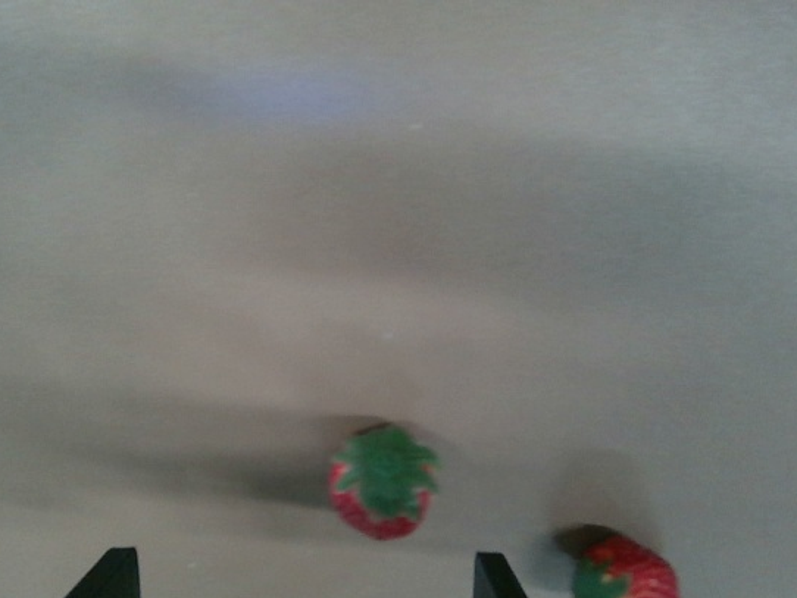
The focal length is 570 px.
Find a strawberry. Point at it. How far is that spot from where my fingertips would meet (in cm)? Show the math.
Where the fingertips would meet: at (311, 561), depth ≈ 16.4 cm
Strawberry: at (383, 485), depth ≈ 15.8 cm
Ahead = object depth - fingertip depth = 15.8 - 16.4 = -0.6 cm
Right of the fingertips ≈ 2.0 cm
Down from the fingertips ≈ -2.3 cm
Distance = √(ahead² + right² + down²) = √((-0.6)² + 2.0² + (-2.3)²) = 3.1 cm
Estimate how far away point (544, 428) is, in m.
0.178
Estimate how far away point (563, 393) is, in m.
0.173
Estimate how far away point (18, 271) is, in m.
0.154
